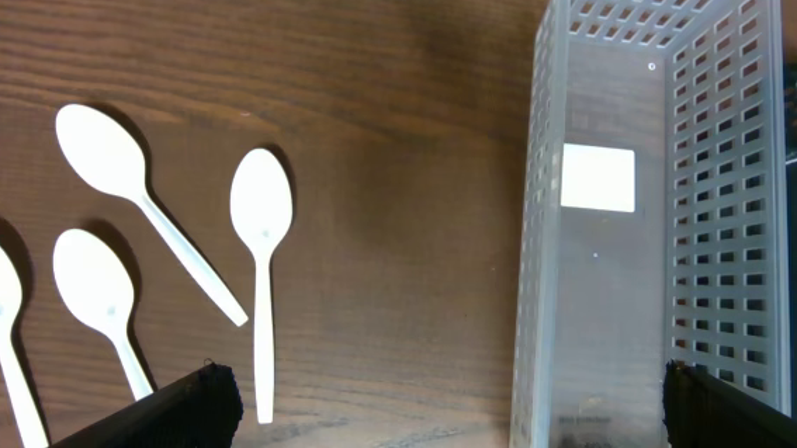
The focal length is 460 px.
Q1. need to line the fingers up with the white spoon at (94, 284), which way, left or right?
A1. Left

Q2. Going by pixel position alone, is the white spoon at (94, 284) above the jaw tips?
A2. Yes

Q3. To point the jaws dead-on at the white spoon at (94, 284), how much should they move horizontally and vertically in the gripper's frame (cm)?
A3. Left 21.2 centimetres; down 7.9 centimetres

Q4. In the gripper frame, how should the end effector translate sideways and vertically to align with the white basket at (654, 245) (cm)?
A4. Right 14.8 centimetres; down 8.0 centimetres

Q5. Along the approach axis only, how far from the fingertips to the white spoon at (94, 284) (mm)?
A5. 160 millimetres

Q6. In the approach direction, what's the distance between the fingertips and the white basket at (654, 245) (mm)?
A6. 214 millimetres

